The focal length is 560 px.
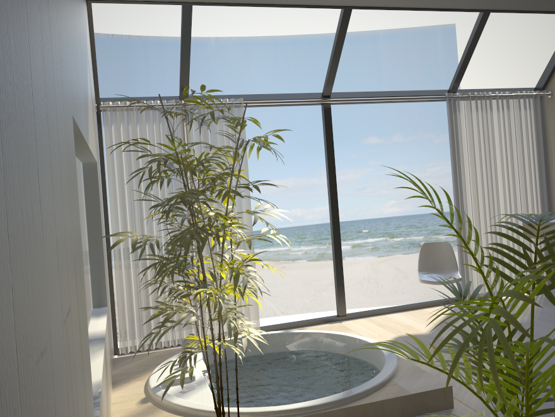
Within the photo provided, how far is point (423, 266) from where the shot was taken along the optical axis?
5231 mm

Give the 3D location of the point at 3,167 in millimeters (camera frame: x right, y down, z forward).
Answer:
(-273, -41, 561)

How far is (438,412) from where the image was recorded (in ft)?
10.2

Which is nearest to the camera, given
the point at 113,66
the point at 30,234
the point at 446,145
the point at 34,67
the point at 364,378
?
the point at 30,234

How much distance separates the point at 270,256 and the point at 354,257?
238cm

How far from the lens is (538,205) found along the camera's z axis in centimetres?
577

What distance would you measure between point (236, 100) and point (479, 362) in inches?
162

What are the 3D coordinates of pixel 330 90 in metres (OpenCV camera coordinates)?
(0.50, -1.10, 5.19)

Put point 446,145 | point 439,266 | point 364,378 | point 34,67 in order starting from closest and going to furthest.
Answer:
1. point 34,67
2. point 364,378
3. point 439,266
4. point 446,145

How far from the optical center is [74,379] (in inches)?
44.7

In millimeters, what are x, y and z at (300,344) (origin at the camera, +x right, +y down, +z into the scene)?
(181, 1058, 4406)

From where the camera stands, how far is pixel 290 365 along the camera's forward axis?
13.3 ft

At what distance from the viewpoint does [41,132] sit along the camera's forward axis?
0.89m

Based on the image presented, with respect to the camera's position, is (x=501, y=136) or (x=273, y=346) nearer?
(x=273, y=346)

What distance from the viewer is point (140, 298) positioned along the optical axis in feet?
15.4

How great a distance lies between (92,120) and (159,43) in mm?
12181

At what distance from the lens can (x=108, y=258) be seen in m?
4.71

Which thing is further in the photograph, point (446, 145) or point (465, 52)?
point (446, 145)

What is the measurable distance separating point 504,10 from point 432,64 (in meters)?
11.1

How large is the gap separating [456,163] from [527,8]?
1.56 m

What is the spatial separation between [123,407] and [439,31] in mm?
14858

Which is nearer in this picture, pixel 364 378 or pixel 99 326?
pixel 99 326

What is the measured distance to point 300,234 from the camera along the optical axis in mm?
15789
